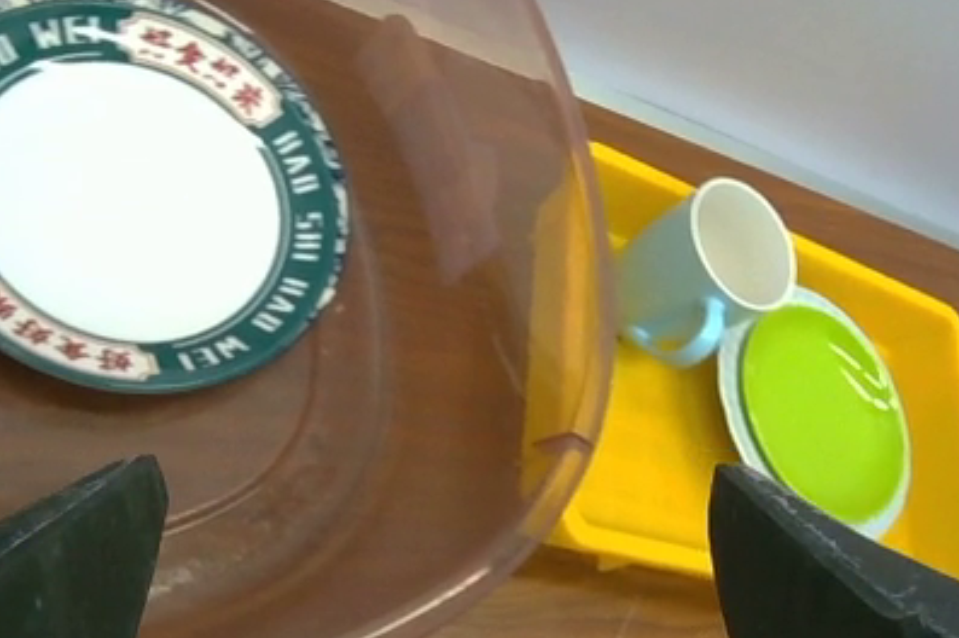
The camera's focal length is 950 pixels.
the green-rimmed plate located at column 117, row 182 sideways correction: 16.9 cm to the left
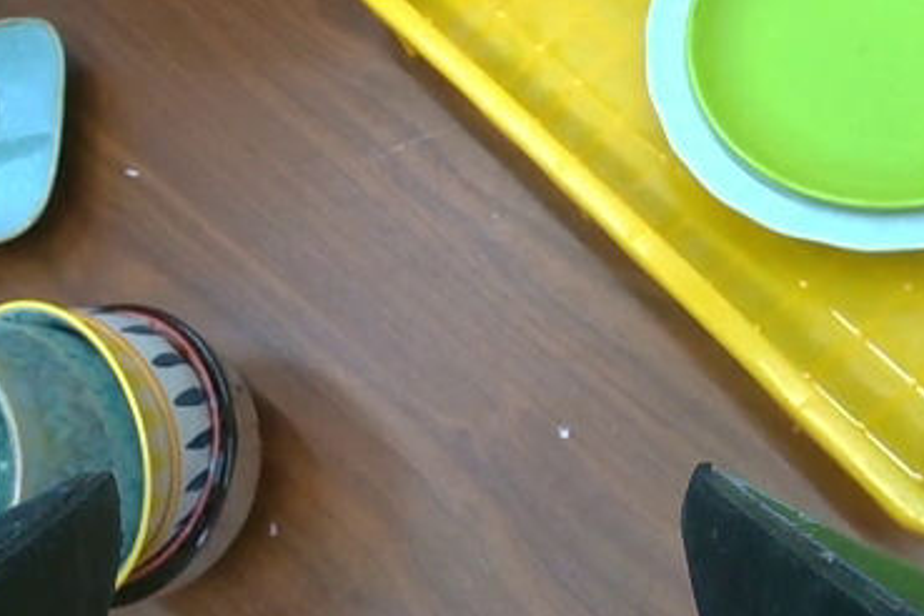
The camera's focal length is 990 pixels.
the lime-green plate located at column 915, row 21 sideways correction: 19.3 cm to the right
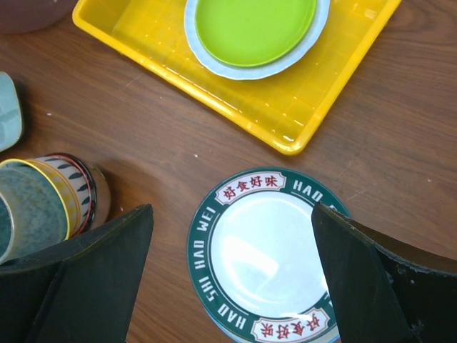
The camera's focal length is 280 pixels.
the speckled teal mug located at column 32, row 212 sideways correction: 20.6 cm to the left
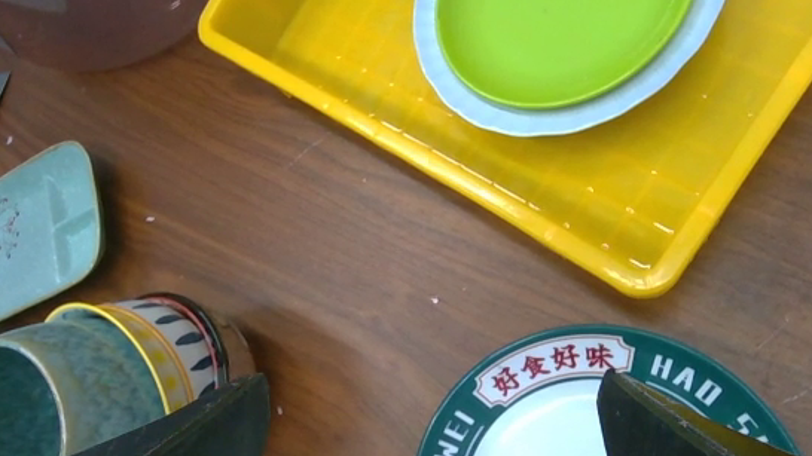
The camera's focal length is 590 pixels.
the speckled teal mug located at column 57, row 379 sideways correction: 18.5 cm to the left
